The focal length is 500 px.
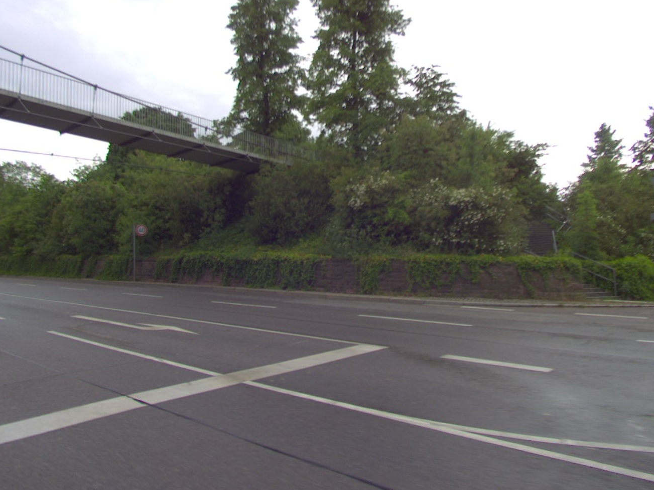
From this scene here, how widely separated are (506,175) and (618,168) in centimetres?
1107

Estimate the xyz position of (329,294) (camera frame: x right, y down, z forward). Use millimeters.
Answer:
(68, 1768, 18368)

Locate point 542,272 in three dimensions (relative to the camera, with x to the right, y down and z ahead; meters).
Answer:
(6.98, 0.87, 16.33)

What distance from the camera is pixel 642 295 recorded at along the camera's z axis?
18.7 meters

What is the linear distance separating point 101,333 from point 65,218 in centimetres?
2866

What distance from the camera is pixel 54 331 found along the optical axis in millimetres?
10396

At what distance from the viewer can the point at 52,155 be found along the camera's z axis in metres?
21.6

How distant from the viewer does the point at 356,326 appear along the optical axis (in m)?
10.9

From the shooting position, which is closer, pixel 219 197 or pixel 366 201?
pixel 366 201

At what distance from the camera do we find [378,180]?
1947 cm

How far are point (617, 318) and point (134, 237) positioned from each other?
23.5 m

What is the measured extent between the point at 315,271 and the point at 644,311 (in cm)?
1048

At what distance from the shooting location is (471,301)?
1565 cm

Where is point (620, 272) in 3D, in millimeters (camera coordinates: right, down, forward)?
(10978, 981, 18936)

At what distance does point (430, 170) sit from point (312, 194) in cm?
541

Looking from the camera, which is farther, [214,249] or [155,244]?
[155,244]

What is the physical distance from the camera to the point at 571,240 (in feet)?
77.2

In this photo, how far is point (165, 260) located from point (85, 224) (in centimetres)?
809

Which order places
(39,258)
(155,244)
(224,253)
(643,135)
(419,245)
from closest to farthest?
1. (419,245)
2. (224,253)
3. (155,244)
4. (39,258)
5. (643,135)

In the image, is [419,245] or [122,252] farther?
[122,252]

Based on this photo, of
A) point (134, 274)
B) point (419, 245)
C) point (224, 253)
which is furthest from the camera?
point (134, 274)

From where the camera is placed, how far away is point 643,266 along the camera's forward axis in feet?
62.5

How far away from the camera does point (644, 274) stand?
62.9 feet
